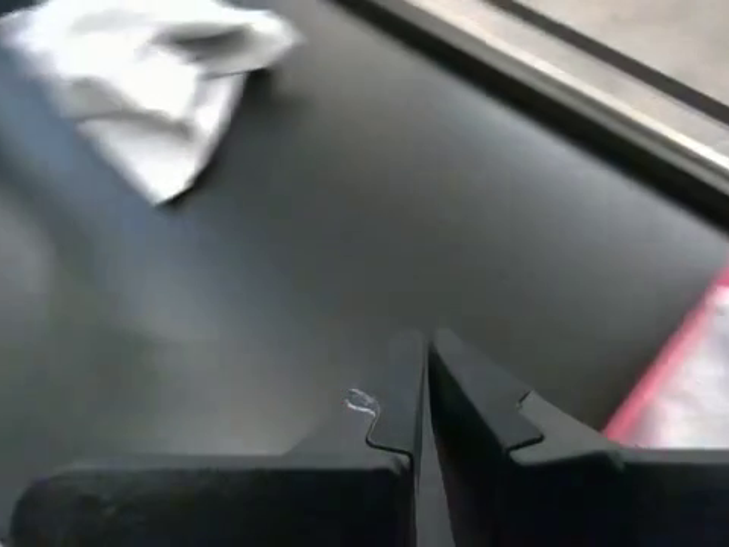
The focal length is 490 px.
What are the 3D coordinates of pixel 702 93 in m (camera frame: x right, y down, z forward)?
(1.003, -0.534, 1.405)

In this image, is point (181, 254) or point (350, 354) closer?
point (350, 354)

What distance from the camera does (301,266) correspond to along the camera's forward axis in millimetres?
323

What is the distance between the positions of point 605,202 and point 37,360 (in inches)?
14.74

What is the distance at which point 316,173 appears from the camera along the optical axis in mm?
359

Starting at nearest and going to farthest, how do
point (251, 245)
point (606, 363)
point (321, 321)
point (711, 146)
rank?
1. point (606, 363)
2. point (321, 321)
3. point (251, 245)
4. point (711, 146)

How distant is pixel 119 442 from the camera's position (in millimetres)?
283

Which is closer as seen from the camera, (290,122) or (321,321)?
(321,321)

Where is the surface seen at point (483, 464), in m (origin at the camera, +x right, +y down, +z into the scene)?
(0.017, 0.026, 0.068)

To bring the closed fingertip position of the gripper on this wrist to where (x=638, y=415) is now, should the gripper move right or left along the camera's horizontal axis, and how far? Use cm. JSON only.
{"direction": "right", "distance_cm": 9.6}

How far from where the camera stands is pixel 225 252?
0.336 m

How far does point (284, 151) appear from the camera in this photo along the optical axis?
1.224 feet

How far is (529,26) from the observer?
1647 mm

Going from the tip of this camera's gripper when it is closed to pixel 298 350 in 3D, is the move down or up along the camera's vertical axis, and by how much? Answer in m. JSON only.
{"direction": "down", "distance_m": 0.028}

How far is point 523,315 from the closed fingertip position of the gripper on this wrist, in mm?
195

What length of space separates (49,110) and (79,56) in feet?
0.317

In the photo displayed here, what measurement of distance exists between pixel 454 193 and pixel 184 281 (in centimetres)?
18.9

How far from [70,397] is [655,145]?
398 mm

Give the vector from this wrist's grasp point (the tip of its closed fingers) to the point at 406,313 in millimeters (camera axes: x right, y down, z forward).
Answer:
(10, 7, 189)

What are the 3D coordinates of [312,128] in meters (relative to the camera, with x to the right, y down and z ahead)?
(-0.040, -0.111, 0.381)

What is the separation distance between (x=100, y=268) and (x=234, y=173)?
0.112 meters

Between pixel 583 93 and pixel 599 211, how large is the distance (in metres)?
0.092

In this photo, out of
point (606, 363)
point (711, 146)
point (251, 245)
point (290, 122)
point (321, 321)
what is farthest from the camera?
point (711, 146)

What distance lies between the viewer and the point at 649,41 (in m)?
1.536

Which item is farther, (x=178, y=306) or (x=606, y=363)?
(x=178, y=306)

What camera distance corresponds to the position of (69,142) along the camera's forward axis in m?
0.409

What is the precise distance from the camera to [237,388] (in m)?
0.289
